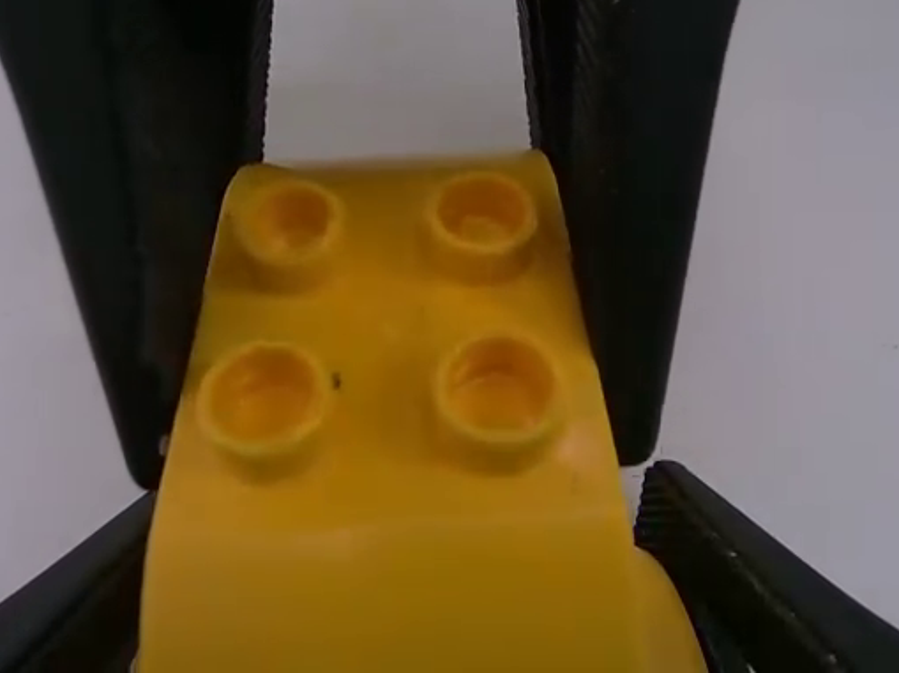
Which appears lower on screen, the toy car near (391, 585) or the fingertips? The toy car near (391, 585) is lower in the frame.
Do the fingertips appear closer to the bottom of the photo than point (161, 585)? No.
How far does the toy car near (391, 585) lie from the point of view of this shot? I'd estimate 0.047 m.
